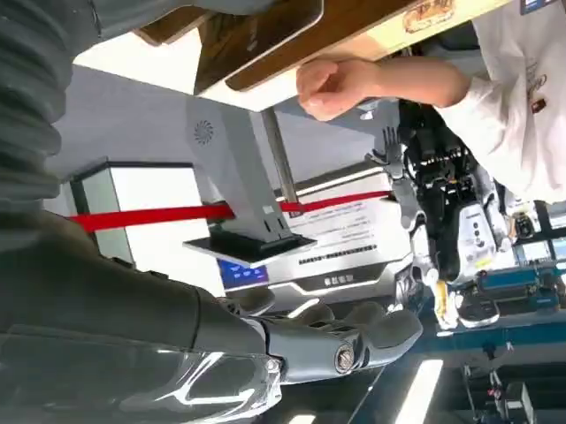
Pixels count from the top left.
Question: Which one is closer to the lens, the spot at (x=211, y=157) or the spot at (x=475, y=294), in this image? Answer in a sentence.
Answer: The spot at (x=211, y=157) is closer to the camera.

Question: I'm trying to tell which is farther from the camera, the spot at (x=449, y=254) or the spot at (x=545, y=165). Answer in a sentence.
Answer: The spot at (x=449, y=254), it's more distant.

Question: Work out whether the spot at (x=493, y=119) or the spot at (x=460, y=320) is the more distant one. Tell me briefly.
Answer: Farther: the spot at (x=460, y=320)

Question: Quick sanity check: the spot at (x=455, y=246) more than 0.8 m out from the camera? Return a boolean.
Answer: True

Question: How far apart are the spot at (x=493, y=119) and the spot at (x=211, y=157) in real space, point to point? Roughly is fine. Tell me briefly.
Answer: Approximately 1.0 m.

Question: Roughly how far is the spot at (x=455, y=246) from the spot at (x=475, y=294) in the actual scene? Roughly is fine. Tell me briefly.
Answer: ~0.4 m

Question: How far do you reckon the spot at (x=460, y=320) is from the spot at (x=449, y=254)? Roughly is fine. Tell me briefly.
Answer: Roughly 0.4 m in a straight line.

